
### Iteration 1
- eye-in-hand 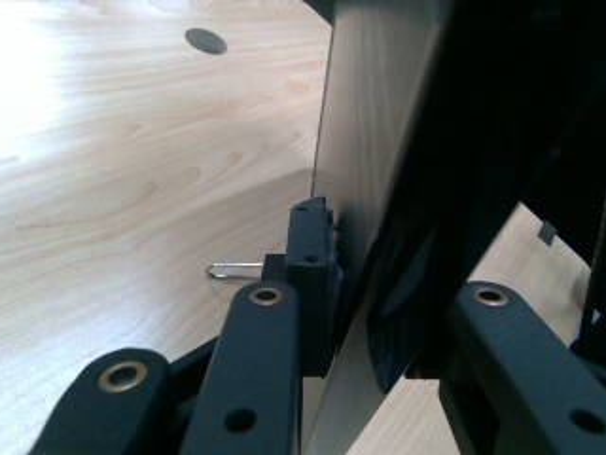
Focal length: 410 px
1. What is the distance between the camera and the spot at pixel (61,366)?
That's 0.232 metres.
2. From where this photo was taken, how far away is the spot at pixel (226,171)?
Approximately 0.369 metres.
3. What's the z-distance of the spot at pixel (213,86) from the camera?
Its depth is about 0.435 metres.

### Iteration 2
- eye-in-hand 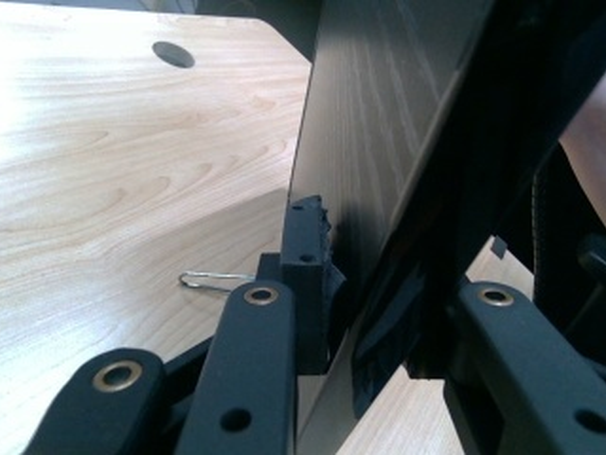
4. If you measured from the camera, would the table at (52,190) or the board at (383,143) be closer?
It's the board.
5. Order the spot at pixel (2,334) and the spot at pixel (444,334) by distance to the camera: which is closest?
The spot at pixel (444,334).
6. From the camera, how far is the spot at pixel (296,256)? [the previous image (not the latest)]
0.086 metres or so.
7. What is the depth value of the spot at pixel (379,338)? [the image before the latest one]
About 0.078 metres.
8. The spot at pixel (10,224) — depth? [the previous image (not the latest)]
Roughly 0.268 metres.
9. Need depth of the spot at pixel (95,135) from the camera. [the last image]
Roughly 0.345 metres from the viewpoint.
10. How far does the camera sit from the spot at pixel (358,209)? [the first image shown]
0.083 metres.
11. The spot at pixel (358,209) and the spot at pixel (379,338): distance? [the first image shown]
~0.025 metres
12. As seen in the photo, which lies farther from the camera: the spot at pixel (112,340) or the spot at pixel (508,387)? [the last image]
The spot at pixel (112,340) is deeper.
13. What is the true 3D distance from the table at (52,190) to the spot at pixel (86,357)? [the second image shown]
About 0.127 metres, straight-line.
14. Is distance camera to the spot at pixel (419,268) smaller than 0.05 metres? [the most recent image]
No
